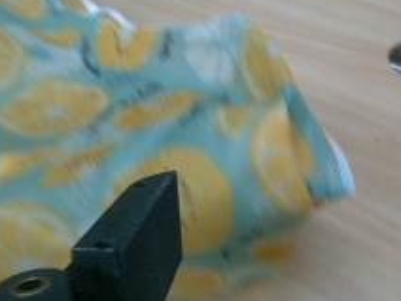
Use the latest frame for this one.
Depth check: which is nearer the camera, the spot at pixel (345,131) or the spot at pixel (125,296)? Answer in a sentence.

That would be the spot at pixel (125,296).

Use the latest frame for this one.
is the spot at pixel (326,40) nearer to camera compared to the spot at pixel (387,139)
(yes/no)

No

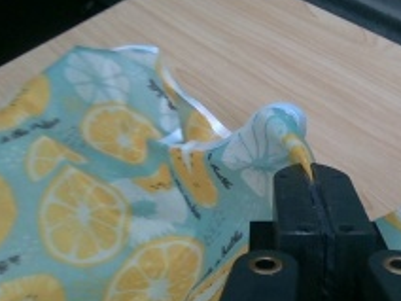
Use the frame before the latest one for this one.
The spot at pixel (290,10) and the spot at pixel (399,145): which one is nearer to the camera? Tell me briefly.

Closer: the spot at pixel (399,145)

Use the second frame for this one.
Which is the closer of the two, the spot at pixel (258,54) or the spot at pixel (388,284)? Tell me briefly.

the spot at pixel (388,284)

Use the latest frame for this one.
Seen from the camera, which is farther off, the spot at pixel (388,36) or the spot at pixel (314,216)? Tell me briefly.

Looks like the spot at pixel (388,36).

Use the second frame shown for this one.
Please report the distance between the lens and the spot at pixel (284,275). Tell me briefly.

Approximately 66 millimetres.

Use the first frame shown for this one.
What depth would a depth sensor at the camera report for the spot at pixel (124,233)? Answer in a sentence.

It's 73 millimetres away.

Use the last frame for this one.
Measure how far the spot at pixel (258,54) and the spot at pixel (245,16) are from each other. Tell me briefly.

Just about 75 millimetres.

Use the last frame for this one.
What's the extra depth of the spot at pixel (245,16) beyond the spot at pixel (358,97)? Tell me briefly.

116 millimetres, approximately.

